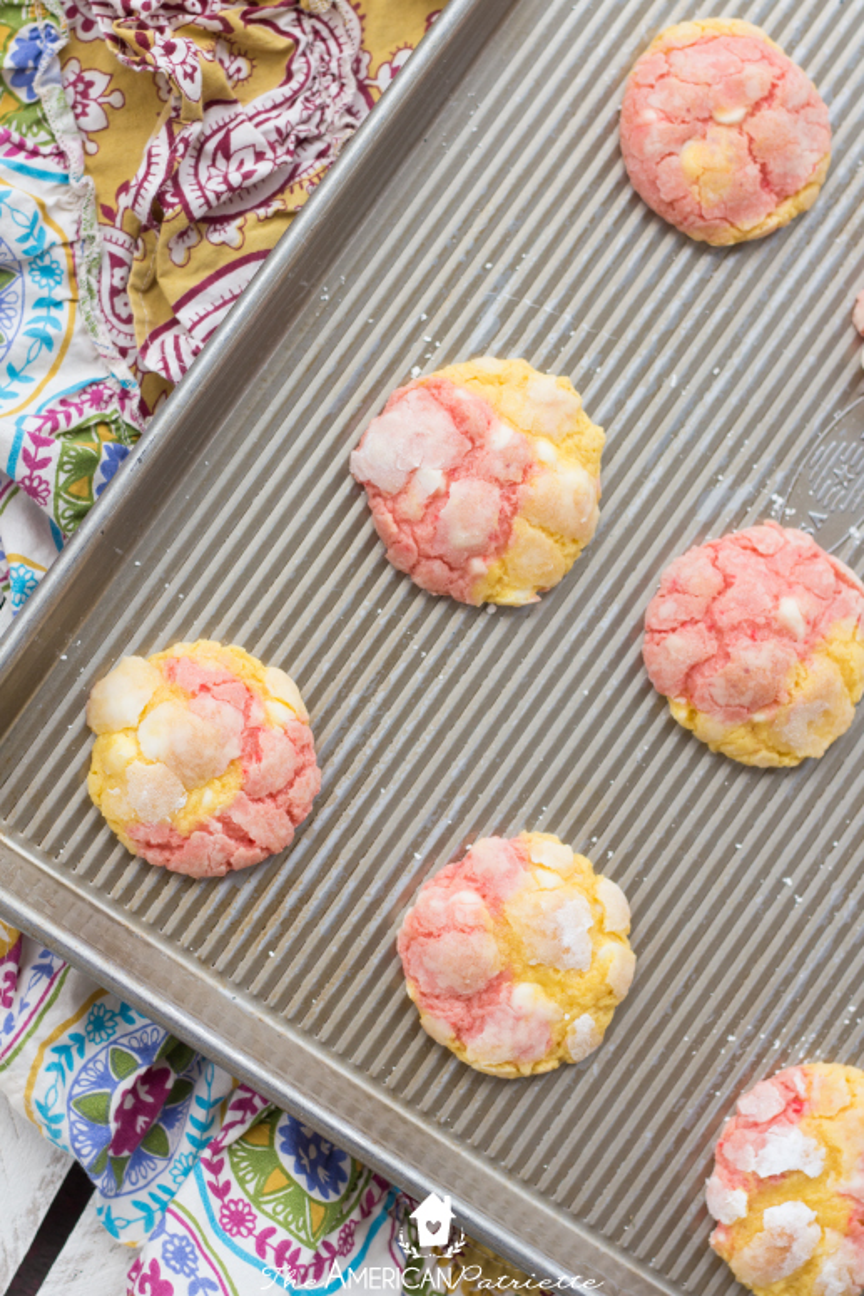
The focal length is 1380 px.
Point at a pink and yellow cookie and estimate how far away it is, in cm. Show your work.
Position in the image: (482, 480)
Edge pixels: (438, 373), (535, 601)
Span in pixels = sqrt((535 - 438)^2 + (601 - 373)^2) = 248 px
Real span ≈ 6.5 cm
Depth = focal length * real span / span in pixels = 1380 * 6.5 / 248 = 36.2 cm
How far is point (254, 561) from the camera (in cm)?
37.1
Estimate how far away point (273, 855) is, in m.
0.373
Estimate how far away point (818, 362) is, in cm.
37.7
